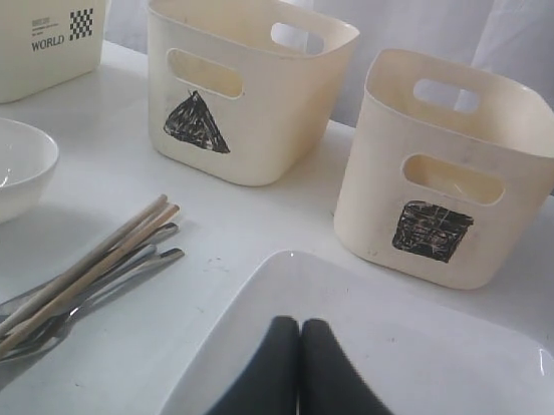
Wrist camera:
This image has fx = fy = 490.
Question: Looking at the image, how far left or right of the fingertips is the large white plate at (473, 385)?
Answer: My estimate is 0.127 m right.

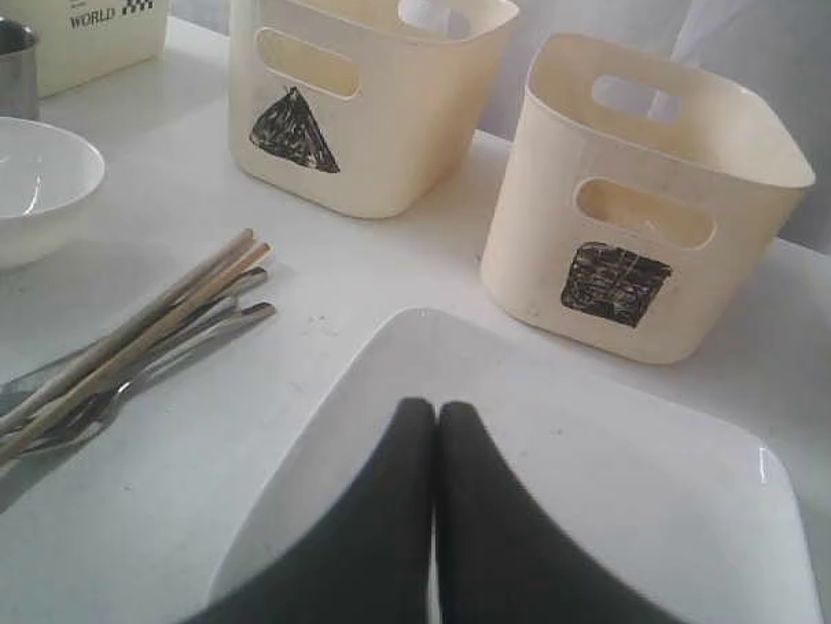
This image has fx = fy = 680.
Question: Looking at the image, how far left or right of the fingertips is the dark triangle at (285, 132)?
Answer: My estimate is 0.107 m left.

